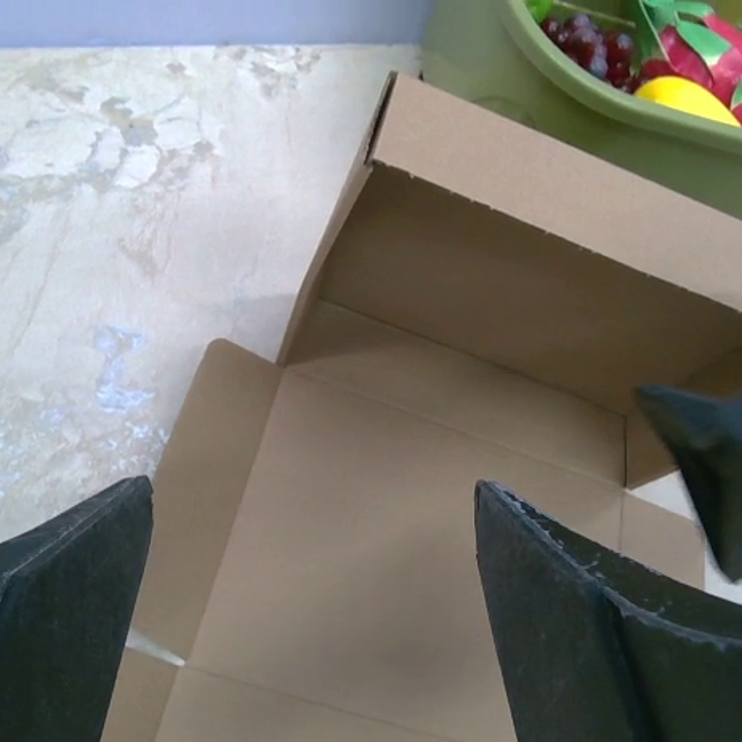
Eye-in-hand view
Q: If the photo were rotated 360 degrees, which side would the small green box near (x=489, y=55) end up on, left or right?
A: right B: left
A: A
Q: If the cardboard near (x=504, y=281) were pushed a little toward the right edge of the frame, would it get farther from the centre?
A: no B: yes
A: B
